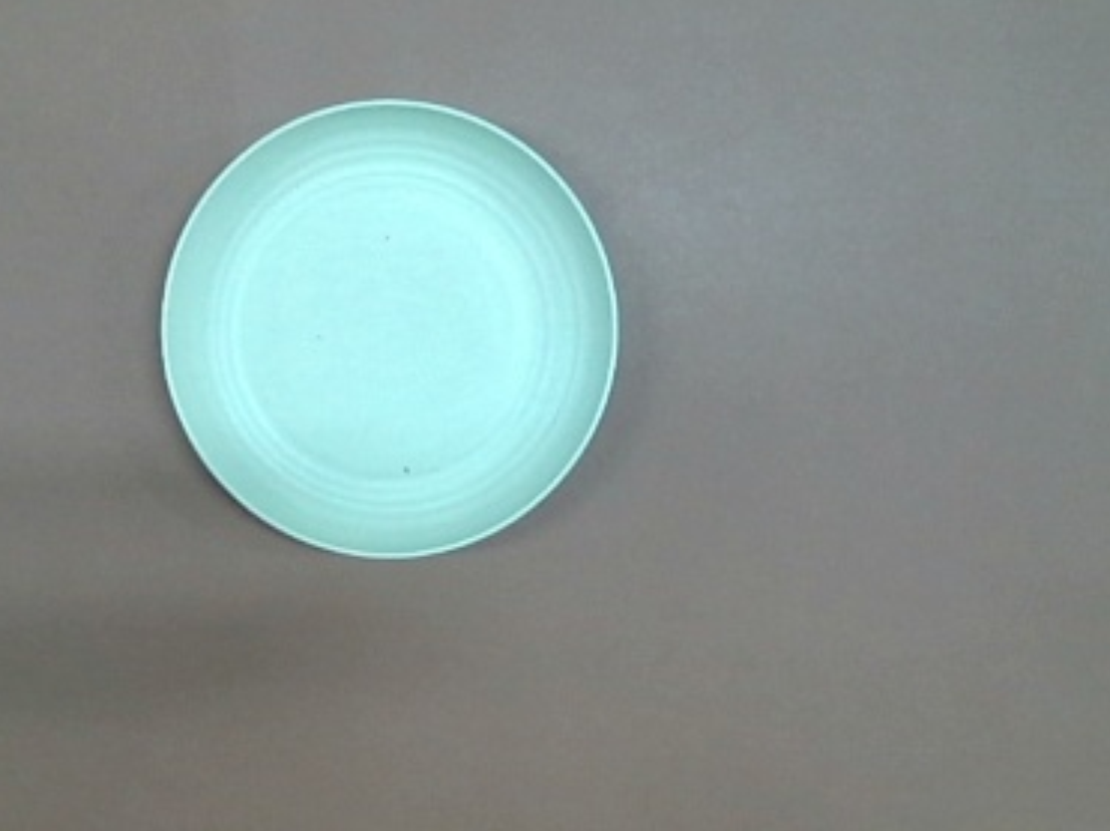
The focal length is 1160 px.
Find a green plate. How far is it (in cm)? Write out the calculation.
Location: (390, 315)
Endpoints: (388, 103), (388, 557)
Size in pixels = 557 − 103 = 454 px
Actual size ≈ 22.3 cm
Distance = focal length × actual size / size in pixels = 1160 × 22.3 / 454 = 57.0 cm
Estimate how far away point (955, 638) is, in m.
0.62
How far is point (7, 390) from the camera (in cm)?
59.0
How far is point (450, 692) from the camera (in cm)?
61.3
